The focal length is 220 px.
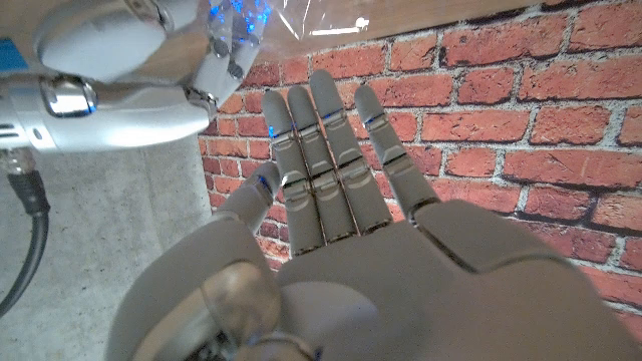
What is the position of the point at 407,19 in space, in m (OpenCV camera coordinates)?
(0.166, -0.276, 0.403)

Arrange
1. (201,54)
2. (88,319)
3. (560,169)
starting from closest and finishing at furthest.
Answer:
(560,169)
(201,54)
(88,319)

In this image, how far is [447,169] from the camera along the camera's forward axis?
1.611ft

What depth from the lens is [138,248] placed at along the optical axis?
0.781 meters

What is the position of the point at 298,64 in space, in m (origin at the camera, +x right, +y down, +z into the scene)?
(-0.047, -0.298, 0.596)

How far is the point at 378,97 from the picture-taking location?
520 mm

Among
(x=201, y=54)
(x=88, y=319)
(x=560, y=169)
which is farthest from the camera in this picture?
(x=88, y=319)

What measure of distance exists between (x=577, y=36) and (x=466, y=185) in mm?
268

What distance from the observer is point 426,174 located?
1.684 ft

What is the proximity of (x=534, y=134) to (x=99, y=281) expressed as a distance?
117.1cm

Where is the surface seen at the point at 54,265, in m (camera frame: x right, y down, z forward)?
(-0.710, 0.199, 0.606)

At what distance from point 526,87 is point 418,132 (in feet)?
0.608

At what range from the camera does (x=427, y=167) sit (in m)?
0.509

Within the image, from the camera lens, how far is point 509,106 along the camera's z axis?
16.50 inches

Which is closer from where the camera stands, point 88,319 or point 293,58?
point 293,58

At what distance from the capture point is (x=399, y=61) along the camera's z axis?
0.482 m

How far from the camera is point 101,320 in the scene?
2.324 ft

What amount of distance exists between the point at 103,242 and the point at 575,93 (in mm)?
1184

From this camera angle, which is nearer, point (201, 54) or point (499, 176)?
point (499, 176)

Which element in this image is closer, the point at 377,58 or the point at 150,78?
the point at 377,58

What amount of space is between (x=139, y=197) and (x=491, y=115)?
101.9 cm

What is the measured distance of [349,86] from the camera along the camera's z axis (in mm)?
545

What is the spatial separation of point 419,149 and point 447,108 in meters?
0.092
